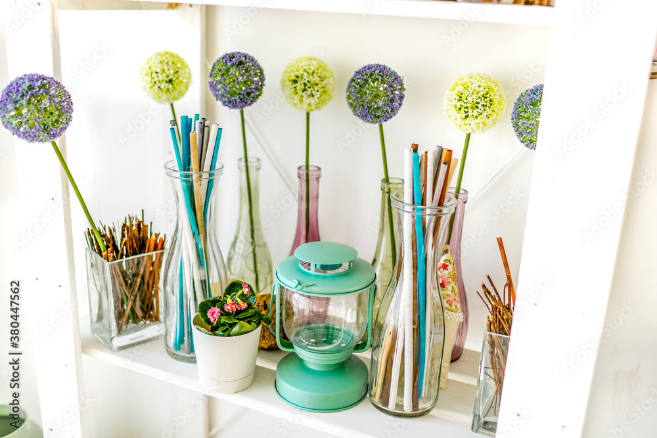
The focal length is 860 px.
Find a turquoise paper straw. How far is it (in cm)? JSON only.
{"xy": [420, 268], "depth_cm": 102.1}
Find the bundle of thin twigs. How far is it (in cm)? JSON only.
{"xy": [498, 328], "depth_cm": 103.0}
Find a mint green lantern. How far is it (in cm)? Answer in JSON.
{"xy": [324, 326], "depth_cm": 110.0}
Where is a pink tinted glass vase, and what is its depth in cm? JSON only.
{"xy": [458, 272], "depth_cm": 113.9}
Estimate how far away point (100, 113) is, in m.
1.339
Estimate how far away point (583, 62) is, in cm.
84.4
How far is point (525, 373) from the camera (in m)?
0.930
